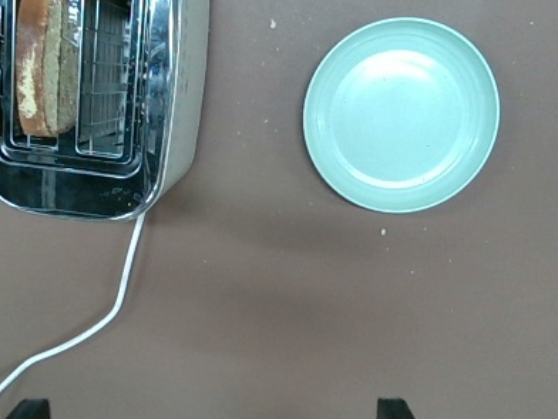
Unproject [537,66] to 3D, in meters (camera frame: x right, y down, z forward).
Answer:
(0.267, -0.148, 0.580)

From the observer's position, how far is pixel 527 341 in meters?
0.65

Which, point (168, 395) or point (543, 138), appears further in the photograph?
point (168, 395)

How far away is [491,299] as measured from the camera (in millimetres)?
639

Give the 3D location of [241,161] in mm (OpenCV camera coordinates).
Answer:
(-42, -52, 603)

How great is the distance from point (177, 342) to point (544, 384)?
435mm

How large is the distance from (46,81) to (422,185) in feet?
1.28

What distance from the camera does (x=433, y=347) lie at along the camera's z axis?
2.142 ft

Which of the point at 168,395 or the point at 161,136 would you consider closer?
the point at 161,136

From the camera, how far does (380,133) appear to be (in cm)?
58.8

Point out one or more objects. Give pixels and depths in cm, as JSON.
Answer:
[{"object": "toaster", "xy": [177, 24], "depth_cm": 40.4}]

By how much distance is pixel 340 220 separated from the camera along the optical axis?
61.8cm

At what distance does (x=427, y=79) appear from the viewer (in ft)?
1.88

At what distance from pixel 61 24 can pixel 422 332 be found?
498 mm

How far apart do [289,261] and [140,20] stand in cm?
32.6

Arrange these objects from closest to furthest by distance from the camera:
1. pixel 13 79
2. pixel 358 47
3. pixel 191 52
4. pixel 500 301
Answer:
pixel 13 79 < pixel 191 52 < pixel 358 47 < pixel 500 301

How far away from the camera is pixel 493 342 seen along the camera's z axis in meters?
0.65

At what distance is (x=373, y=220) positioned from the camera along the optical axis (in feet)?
2.03
